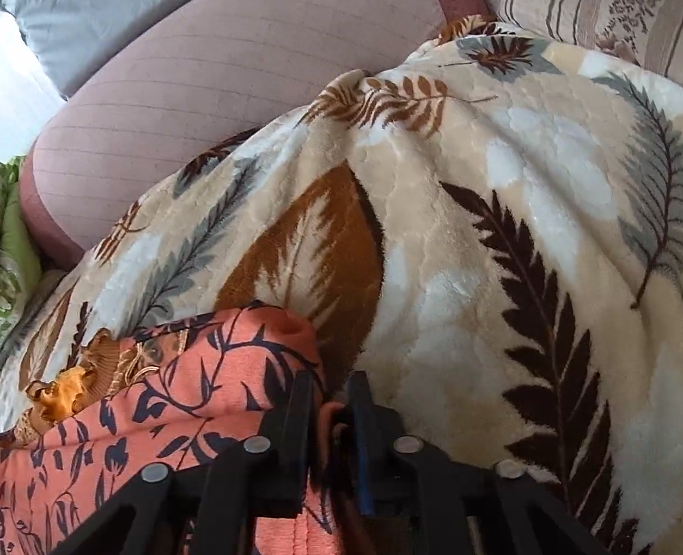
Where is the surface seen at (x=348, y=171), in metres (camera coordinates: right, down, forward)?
(0.005, -0.071, 0.219)

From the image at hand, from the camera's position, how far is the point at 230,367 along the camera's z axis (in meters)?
0.135

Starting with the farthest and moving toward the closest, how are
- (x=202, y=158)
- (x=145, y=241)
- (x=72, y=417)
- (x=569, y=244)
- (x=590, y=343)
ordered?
1. (x=202, y=158)
2. (x=145, y=241)
3. (x=72, y=417)
4. (x=569, y=244)
5. (x=590, y=343)

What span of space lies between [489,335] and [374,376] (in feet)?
0.169

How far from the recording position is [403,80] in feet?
0.922

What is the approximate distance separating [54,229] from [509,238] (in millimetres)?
555

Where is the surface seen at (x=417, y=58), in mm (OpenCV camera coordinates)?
(94, -265, 334)

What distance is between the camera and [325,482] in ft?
0.277

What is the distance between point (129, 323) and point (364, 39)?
0.402m

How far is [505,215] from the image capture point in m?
0.152

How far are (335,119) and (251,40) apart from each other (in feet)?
0.623

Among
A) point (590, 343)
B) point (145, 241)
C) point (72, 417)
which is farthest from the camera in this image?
point (145, 241)

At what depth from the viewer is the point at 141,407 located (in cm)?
15.3

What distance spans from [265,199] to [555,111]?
0.723ft

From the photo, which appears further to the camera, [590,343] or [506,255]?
[506,255]

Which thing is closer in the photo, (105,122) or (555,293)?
(555,293)

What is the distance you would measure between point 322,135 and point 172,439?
0.751ft

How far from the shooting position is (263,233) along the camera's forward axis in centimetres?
21.1

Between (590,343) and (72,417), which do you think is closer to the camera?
(590,343)

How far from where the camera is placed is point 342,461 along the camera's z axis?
89 mm

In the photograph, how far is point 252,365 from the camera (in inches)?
5.12

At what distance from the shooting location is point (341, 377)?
143mm

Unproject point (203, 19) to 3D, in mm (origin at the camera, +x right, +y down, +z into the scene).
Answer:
(-167, -329, 301)
